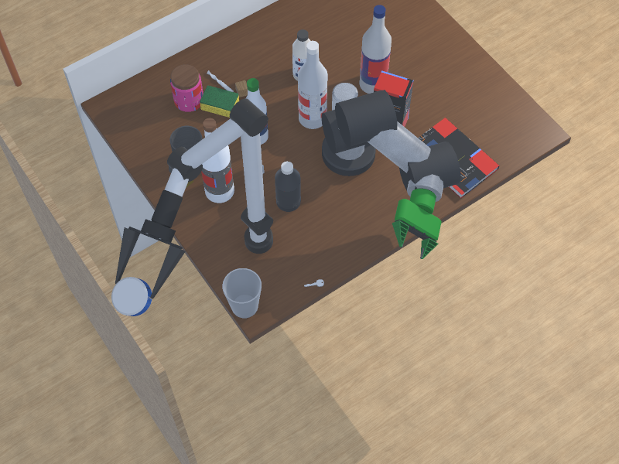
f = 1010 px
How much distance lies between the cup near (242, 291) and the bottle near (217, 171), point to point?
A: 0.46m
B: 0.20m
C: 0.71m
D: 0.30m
D
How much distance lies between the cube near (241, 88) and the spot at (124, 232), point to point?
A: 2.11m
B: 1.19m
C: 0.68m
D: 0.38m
C
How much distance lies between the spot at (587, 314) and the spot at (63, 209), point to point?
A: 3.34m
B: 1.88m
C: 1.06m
B
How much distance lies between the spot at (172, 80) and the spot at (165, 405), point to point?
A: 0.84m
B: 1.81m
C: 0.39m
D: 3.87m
A
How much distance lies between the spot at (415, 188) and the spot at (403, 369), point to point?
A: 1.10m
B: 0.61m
A
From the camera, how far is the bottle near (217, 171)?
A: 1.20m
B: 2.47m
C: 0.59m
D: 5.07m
B
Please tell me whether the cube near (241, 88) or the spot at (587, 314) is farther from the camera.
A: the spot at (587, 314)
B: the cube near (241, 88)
A
